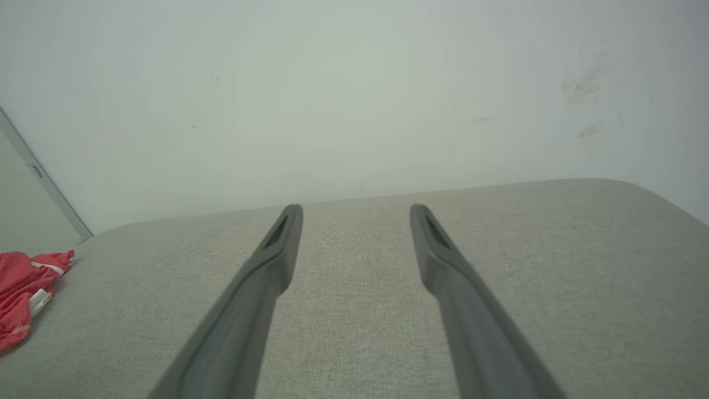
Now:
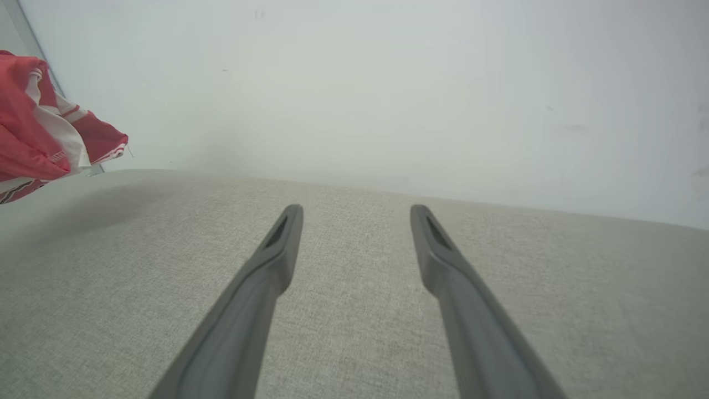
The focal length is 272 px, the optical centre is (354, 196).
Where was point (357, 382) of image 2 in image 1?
[325, 321]
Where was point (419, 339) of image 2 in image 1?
[364, 289]
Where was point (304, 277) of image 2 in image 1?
hidden
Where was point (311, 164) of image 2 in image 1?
[282, 190]
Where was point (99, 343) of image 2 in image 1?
[143, 344]
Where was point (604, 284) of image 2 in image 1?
[492, 230]
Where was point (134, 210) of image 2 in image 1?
[141, 255]
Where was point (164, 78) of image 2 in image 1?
[140, 141]
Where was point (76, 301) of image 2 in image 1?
[115, 325]
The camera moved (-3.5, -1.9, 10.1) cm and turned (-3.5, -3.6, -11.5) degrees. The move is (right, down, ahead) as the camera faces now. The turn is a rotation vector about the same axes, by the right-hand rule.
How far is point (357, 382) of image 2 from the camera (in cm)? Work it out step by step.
Same point in image 1: (325, 321)
Lens distortion: small
With the camera's turn undone = (325, 321) rotated by (3.5, 3.6, 11.5) degrees = (321, 294)
Parallax in y = 294 - 382 = -88 px
Pixels from centre = 294 - 196 = 98 px
Depth = (focal length · move down - pixels from centre · move ahead) / parallax = (272 · (-1.9) - 98 · 10.1) / (-88) = (-516.8 - 989.8) / (-88) = -1506.6 / (-88) = 17.1 cm
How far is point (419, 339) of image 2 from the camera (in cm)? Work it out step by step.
Same point in image 1: (364, 289)
Lens distortion: small
With the camera's turn undone = (364, 289) rotated by (3.5, 3.6, 11.5) degrees = (364, 273)
Parallax in y = 273 - 339 = -66 px
Pixels from centre = 273 - 196 = 77 px
Depth = (focal length · move down - pixels from centre · move ahead) / parallax = (272 · (-1.9) - 77 · 10.1) / (-66) = (-516.8 - 777.7) / (-66) = -1294.5 / (-66) = 19.6 cm
